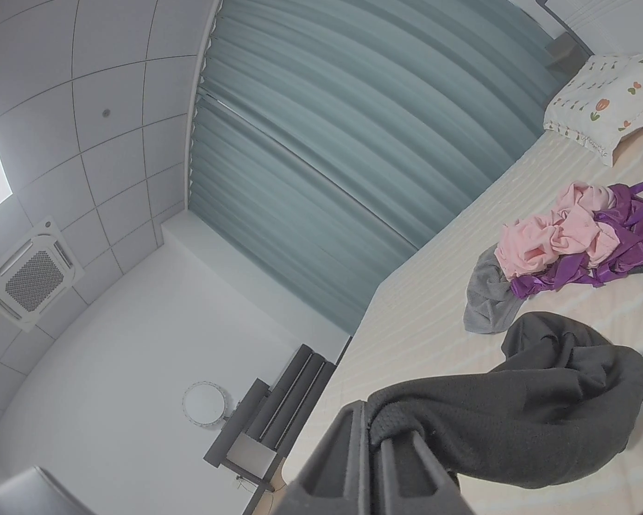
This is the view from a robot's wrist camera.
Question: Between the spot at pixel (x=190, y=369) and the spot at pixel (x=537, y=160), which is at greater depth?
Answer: the spot at pixel (x=190, y=369)

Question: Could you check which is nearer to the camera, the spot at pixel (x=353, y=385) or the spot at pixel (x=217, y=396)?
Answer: the spot at pixel (x=353, y=385)

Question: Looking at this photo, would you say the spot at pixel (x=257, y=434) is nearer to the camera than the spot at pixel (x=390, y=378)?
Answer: no

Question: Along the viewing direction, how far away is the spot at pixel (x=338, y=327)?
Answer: 3.02 m

